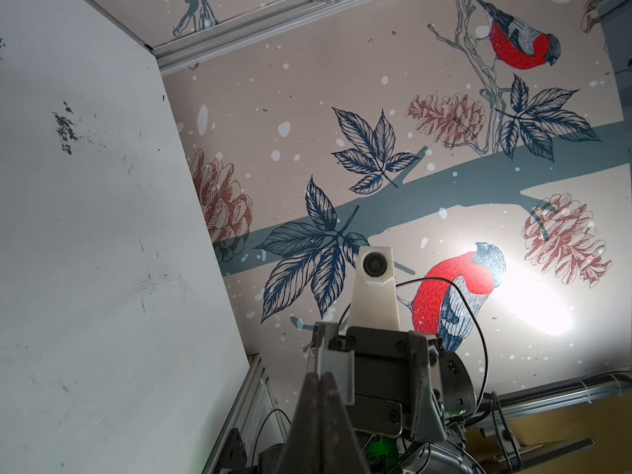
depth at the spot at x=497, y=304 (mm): 657
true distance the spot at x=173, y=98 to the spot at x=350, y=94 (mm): 427
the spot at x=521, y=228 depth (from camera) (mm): 613
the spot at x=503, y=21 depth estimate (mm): 563
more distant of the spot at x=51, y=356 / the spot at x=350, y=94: spot at x=350, y=94
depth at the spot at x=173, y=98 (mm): 647
